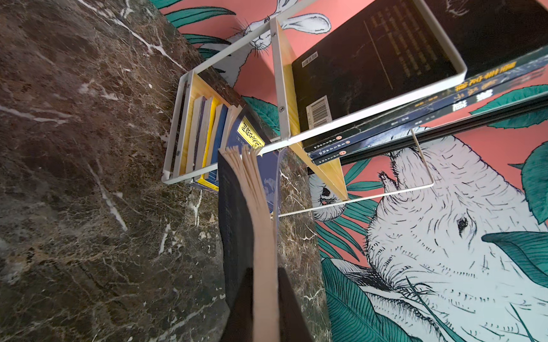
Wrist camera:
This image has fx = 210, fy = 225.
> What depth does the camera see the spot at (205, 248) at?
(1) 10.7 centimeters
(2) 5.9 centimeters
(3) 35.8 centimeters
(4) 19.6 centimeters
(3) 35.8 centimeters
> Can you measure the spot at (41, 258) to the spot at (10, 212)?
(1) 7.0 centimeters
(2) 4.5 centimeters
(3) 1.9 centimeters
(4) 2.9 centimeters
(2) 4.5 centimeters
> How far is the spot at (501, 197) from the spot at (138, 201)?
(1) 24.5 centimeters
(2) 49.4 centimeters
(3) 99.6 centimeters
(3) 99.6 centimeters
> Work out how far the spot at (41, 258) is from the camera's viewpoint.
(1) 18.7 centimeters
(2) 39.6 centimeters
(1) 18.7 centimeters
